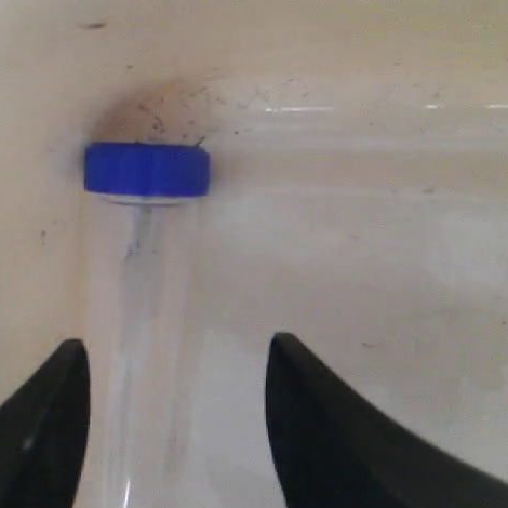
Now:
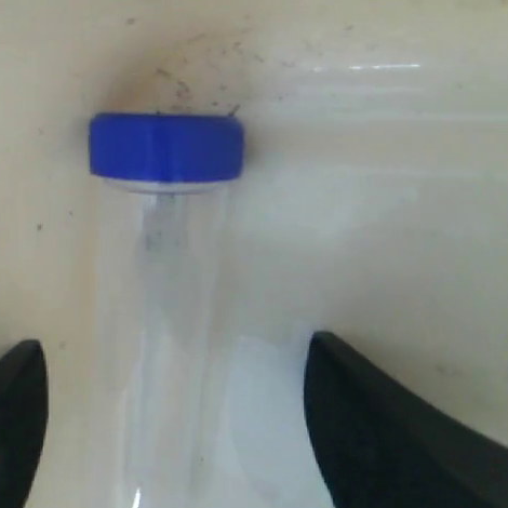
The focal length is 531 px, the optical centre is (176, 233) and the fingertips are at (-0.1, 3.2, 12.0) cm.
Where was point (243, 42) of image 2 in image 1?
[209, 87]
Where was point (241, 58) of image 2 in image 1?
[206, 100]
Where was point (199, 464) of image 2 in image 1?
[172, 445]
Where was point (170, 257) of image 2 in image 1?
[148, 261]
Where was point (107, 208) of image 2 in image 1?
[95, 219]
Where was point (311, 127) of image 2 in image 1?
[260, 155]
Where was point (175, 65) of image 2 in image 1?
[154, 103]
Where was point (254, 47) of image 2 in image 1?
[217, 91]
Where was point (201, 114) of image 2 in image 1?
[173, 143]
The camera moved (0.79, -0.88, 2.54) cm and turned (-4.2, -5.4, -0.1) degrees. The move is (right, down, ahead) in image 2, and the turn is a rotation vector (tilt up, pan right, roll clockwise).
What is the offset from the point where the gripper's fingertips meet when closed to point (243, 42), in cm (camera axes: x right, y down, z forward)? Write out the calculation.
In image 1: (209, 87)
Lens distortion: small
Corrected for the turn = (209, 87) rotated by (4.2, 5.4, 0.1) degrees = (261, 42)
Parallax in x = 261 - 243 = 18 px
Pixels from centre = 261 - 176 = 85 px
Depth = (focal length * move right - pixels from centre * move ahead) / parallax = (531 * 0.79 - 85 * 2.54) / 18 = (419.49 - 215.9) / 18 = 203.59 / 18 = 11.3 cm
Right of the camera = (x - centre x) * depth / focal length = (243 - 176) * 11.3 / 531 = 1.4 cm
Down from the camera = (y - centre y) * depth / focal length = (42 - 233) * 11.3 / 531 = -4.1 cm
Offset = (right, down, depth) - fingertips = (1.4, -4.1, 11.3) - (-0.1, 3.2, 12.0) = (1.5, -7.3, -0.7) cm
Would the fingertips close on that exact spot? no
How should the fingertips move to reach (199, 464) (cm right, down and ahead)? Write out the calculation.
In image 1: (172, 445)
Lens distortion: small
Corrected for the turn = (172, 445) rotated by (4.2, 5.4, 0.1) degrees = (221, 402)
Parallax in y = 402 - 464 = -62 px
Pixels from centre = 402 - 233 = 169 px
Depth = (focal length * move down - pixels from centre * move ahead) / parallax = (531 * (-0.88) - 169 * 2.54) / (-62) = (-467.28 - 429.26) / (-62) = -896.54 / (-62) = 14.5 cm
Right of the camera = (x - centre x) * depth / focal length = (199 - 176) * 14.5 / 531 = 0.6 cm
Down from the camera = (y - centre y) * depth / focal length = (464 - 233) * 14.5 / 531 = 6.3 cm
Offset = (right, down, depth) - fingertips = (0.6, 6.3, 14.5) - (-0.1, 3.2, 12.0) = (0.7, 3.1, 2.5) cm
Would the fingertips close on that exact spot? no
